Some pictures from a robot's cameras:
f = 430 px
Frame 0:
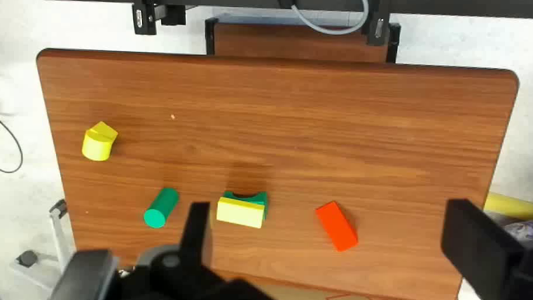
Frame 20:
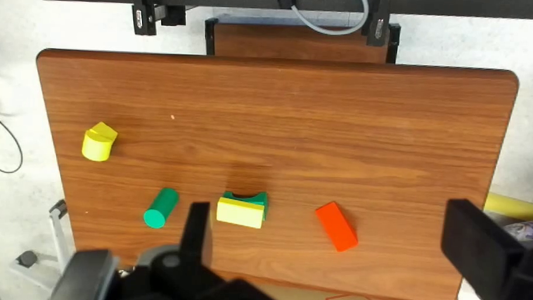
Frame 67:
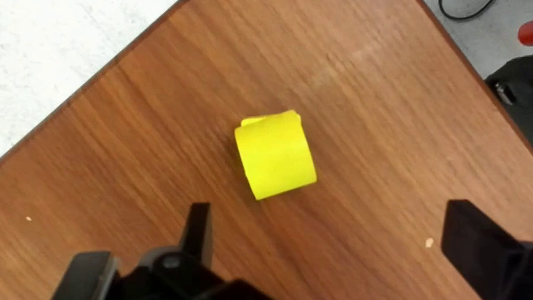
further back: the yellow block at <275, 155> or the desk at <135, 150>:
The desk.
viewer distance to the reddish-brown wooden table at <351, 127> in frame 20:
52.9 centimeters.
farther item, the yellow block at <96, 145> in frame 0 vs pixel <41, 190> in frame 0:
Pixel <41, 190> in frame 0.
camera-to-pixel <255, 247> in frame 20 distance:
63.0 centimeters.
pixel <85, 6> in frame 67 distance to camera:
94.1 centimeters.
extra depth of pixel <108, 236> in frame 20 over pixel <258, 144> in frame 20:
11.8 centimeters.
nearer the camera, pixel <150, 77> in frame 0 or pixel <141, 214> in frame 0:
Pixel <150, 77> in frame 0.
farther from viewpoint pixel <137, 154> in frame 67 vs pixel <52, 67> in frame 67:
Pixel <52, 67> in frame 67.
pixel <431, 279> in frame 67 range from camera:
24.1 centimeters.
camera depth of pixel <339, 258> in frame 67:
24.1 centimeters.
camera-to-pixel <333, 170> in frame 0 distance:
55.5 centimeters.
